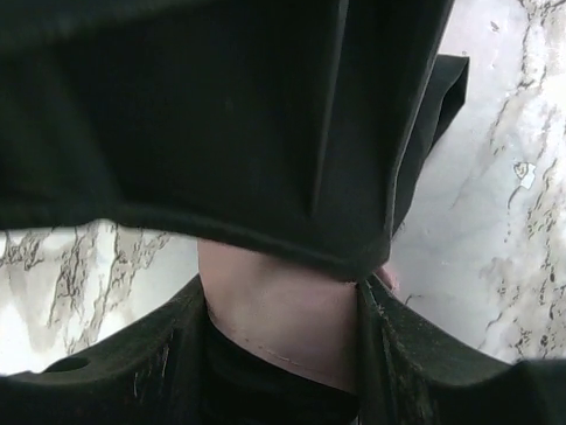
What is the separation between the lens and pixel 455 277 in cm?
13.9

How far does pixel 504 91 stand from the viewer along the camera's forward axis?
12.8 cm

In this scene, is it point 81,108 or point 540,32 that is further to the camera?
point 540,32

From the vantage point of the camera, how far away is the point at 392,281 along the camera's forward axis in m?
0.143

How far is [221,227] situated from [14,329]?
0.195 metres

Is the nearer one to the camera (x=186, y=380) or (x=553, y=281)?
(x=186, y=380)

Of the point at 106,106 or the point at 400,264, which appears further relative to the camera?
the point at 400,264

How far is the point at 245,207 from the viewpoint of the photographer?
73 millimetres

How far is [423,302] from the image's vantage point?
0.470ft

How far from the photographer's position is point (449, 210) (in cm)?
13.7

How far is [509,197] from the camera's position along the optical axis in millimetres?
130

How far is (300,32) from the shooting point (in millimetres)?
64

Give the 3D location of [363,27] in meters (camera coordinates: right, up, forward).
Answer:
(0.014, 0.031, 0.077)

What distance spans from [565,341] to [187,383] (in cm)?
10.7

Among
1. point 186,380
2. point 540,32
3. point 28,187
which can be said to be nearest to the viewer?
point 28,187

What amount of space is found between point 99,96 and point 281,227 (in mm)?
40

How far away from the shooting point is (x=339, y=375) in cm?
11.6

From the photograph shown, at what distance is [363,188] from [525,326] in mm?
77

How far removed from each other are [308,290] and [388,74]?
2.08 inches

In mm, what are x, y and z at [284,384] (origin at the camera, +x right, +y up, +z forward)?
(0, -42, 112)

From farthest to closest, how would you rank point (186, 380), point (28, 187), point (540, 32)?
1. point (540, 32)
2. point (186, 380)
3. point (28, 187)

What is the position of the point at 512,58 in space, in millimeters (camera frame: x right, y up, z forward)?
(65, 44, 126)

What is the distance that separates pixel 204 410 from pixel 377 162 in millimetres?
75
